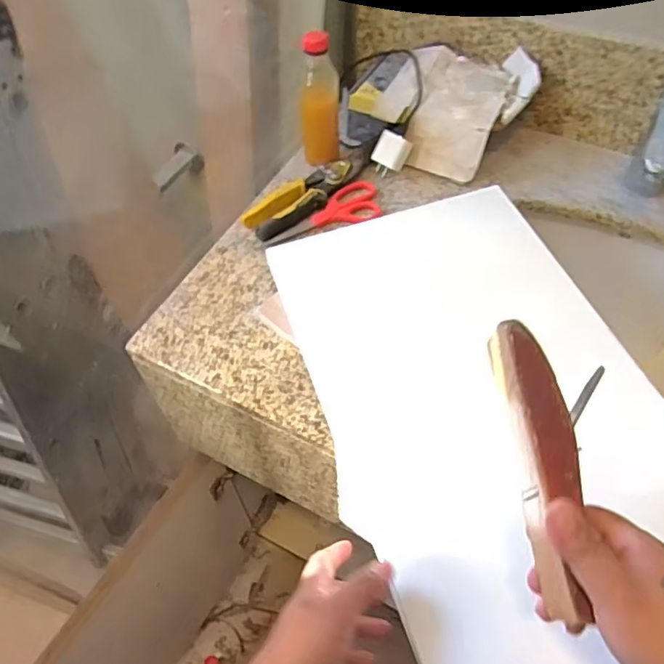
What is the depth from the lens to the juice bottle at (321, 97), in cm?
73.2
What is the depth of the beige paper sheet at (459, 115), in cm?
78.5
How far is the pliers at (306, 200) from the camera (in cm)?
75.3
